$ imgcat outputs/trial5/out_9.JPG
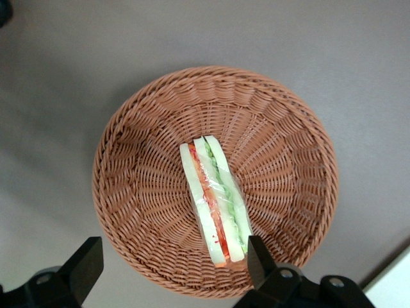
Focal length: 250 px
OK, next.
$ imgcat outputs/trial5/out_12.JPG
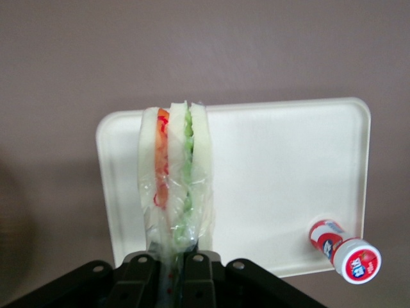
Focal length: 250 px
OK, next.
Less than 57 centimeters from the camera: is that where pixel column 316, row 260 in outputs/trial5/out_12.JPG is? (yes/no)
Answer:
Yes.
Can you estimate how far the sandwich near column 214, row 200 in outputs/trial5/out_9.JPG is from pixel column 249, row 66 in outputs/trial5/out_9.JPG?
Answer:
17.0 centimeters.
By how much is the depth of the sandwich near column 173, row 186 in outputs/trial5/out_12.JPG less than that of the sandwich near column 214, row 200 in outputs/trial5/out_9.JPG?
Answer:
12.1 centimeters.
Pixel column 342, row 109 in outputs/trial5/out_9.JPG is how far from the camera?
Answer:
31.4 centimeters.
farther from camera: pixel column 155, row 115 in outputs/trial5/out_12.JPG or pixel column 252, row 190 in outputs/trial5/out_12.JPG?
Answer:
Pixel column 252, row 190 in outputs/trial5/out_12.JPG.
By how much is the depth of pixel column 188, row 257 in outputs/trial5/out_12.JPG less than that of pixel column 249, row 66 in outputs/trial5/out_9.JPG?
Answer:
18.5 centimeters.
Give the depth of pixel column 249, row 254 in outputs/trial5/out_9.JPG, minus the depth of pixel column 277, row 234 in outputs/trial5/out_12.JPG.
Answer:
-23.7 centimeters.
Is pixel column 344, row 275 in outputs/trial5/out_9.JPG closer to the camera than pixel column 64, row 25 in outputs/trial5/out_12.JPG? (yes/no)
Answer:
No.
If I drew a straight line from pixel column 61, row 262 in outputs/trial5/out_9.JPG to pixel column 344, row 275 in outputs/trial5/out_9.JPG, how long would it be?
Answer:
44.4 centimeters.
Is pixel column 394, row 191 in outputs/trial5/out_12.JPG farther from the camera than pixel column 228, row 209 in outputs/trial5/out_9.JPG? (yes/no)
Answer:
Yes.
